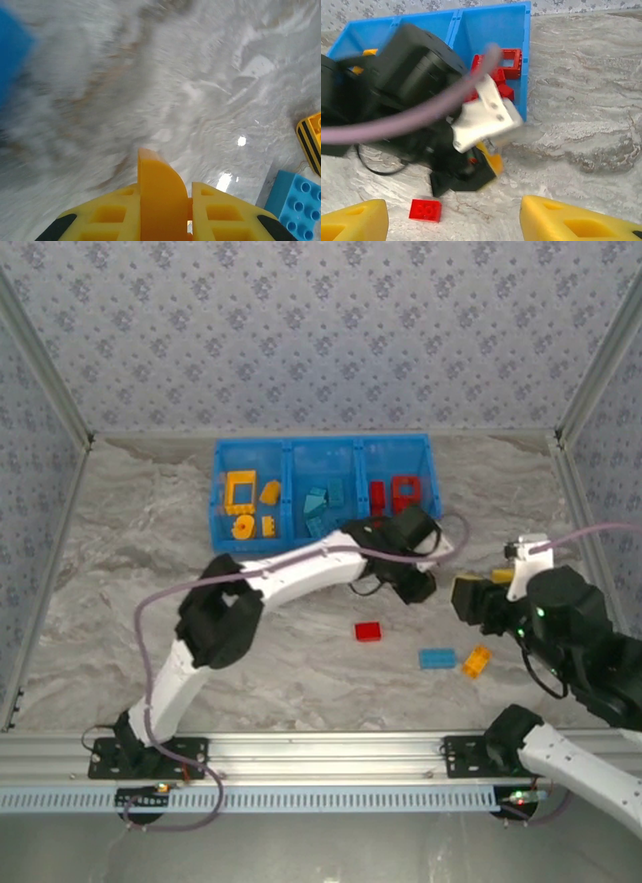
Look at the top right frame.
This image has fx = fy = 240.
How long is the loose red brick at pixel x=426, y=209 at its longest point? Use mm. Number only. 50
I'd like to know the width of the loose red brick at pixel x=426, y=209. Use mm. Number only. 32
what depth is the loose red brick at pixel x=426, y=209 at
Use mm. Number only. 383
